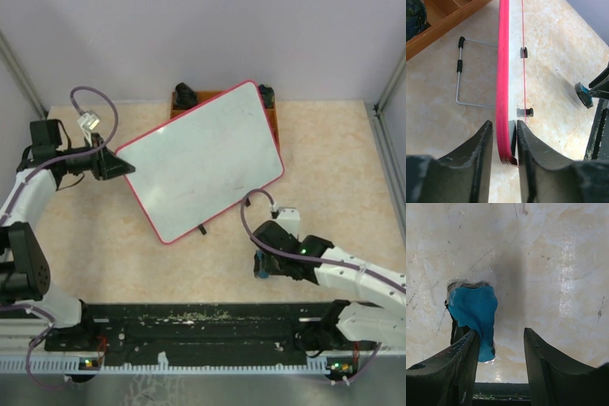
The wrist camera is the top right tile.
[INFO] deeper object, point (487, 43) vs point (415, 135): Point (487, 43)
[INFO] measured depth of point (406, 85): 31.2 centimetres
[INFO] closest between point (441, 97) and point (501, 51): Point (501, 51)
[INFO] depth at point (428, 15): 37.8 centimetres
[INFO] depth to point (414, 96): 31.2 centimetres
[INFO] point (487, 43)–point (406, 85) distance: 20.6 centimetres
